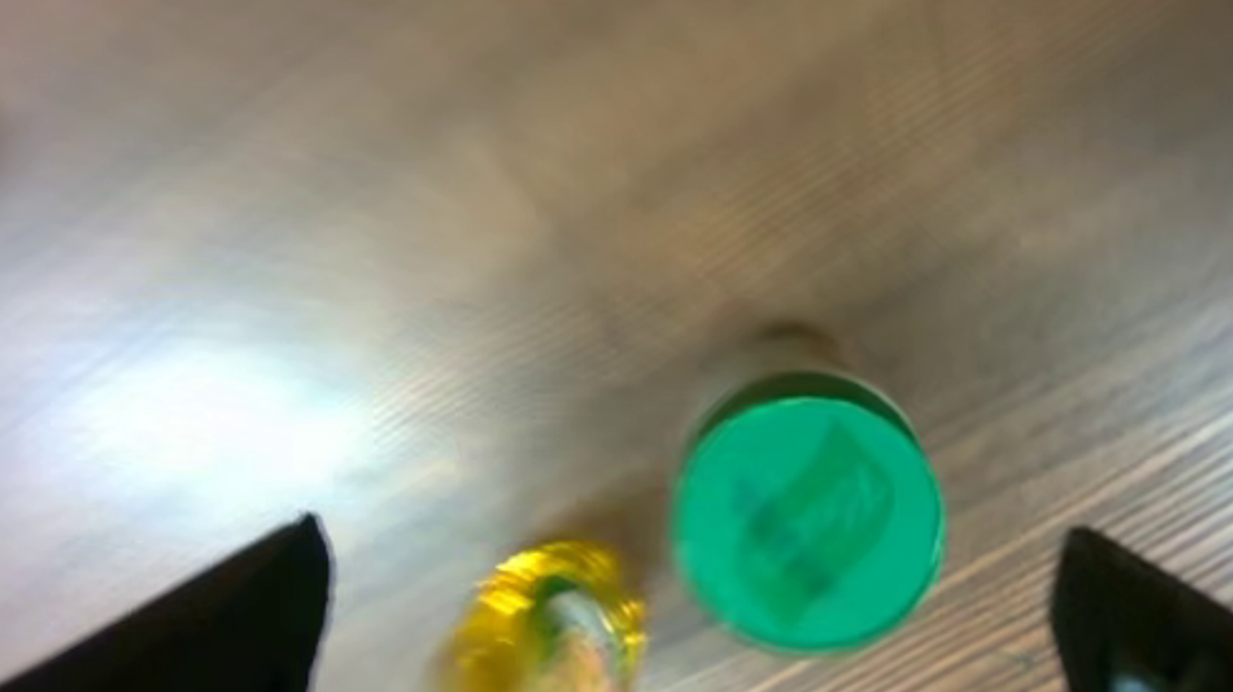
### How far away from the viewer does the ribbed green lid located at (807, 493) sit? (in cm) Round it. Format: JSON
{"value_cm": 20}

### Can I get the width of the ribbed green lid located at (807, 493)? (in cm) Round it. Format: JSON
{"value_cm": 7}

